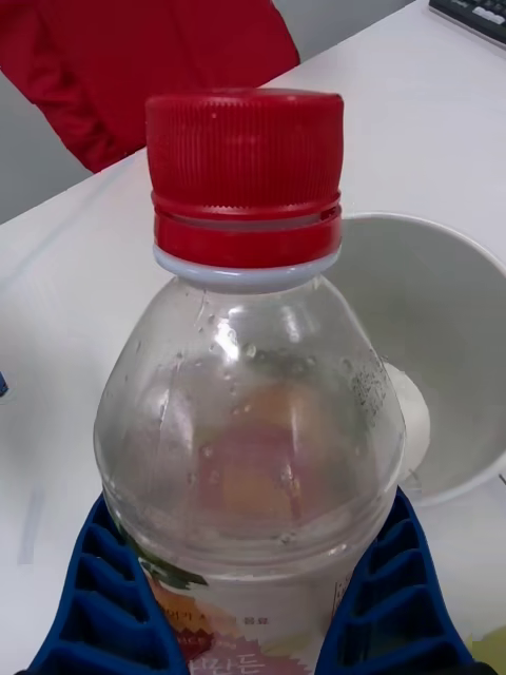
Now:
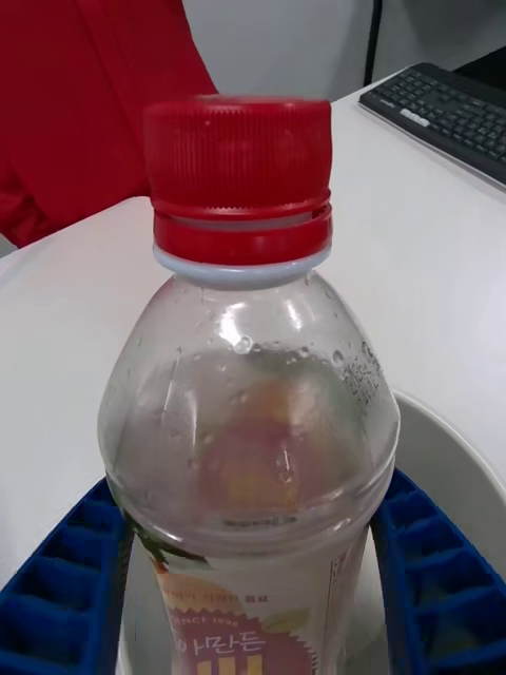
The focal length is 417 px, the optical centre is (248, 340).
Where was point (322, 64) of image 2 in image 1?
out of view
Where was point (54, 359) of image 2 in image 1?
[139, 256]
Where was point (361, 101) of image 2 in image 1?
[431, 4]
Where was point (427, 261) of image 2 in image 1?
[487, 163]
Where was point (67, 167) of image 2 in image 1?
[146, 88]
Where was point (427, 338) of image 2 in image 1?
[480, 233]
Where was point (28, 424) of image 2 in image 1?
[121, 307]
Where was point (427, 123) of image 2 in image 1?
[502, 21]
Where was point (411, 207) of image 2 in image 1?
[475, 111]
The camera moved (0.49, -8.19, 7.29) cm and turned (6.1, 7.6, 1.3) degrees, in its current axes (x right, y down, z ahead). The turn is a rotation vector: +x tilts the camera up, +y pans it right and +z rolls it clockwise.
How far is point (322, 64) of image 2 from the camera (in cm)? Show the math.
Same point in image 1: out of view, so can't triangulate
Depth ≈ 158.1 cm
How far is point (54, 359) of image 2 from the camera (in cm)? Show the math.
Same point in image 1: (139, 256)
Lens distortion: small
Corrected for the turn = (139, 256) rotated by (-6.1, -7.6, -1.3) degrees = (78, 302)
Disparity in y = 302 - 359 = -57 px
Pixels from centre = 302 - 340 = -38 px
Depth = (focal length · move down - pixels from centre · move ahead) / disparity = (417 · (-8.19) - (-38) · 7.29) / (-57) = (-3415.23 - (-277.02)) / (-57) = -3138.21 / (-57) = 55.1 cm
